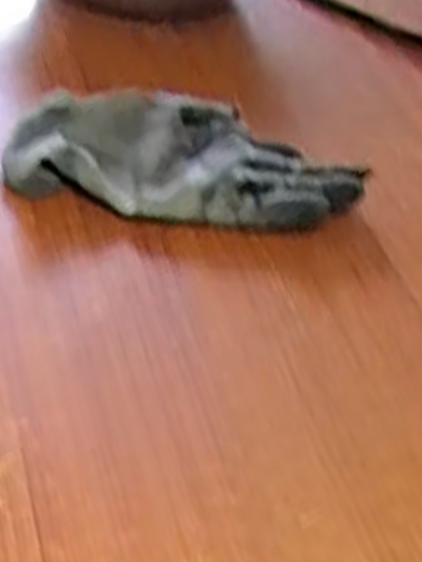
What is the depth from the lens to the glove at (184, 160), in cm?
62.7
